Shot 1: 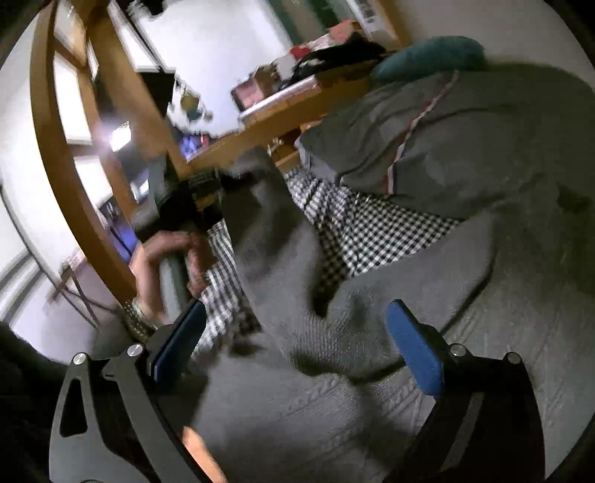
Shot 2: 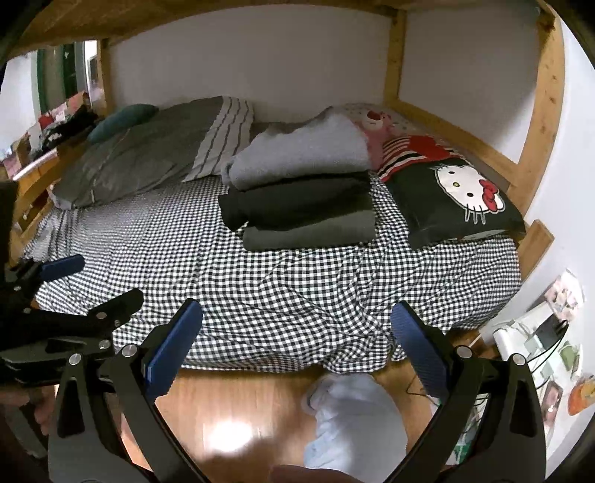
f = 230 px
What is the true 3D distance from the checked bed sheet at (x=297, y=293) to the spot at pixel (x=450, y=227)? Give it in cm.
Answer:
40.2 cm
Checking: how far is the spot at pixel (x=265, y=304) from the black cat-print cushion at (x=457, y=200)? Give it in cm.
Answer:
54.5 cm
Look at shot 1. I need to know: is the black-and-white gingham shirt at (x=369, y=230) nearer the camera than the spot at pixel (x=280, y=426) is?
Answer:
no
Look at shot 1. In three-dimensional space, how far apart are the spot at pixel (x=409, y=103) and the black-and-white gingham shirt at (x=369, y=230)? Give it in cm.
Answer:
34.4 cm
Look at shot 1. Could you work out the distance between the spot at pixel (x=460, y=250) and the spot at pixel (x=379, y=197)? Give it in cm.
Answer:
22.6 cm
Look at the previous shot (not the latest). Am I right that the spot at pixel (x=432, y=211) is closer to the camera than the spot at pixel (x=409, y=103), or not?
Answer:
yes
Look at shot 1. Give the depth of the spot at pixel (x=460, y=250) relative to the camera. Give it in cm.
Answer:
22.7 cm
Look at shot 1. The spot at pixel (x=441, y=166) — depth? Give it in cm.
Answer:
30.6 cm
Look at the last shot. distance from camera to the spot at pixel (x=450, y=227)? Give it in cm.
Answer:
46.7 cm
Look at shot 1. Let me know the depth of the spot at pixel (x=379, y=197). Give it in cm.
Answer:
42.7 cm
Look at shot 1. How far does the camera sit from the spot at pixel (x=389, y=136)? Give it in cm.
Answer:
40.7 cm
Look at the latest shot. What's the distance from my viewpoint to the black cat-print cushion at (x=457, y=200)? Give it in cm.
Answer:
48.9 cm
